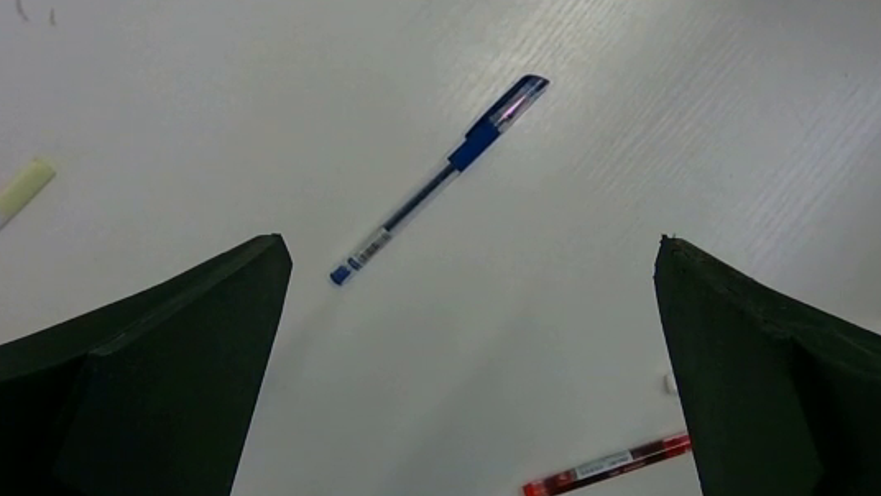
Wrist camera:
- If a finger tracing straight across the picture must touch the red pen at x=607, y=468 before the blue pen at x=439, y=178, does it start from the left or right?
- Right
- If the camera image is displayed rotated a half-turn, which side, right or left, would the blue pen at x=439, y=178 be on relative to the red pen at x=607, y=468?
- Right
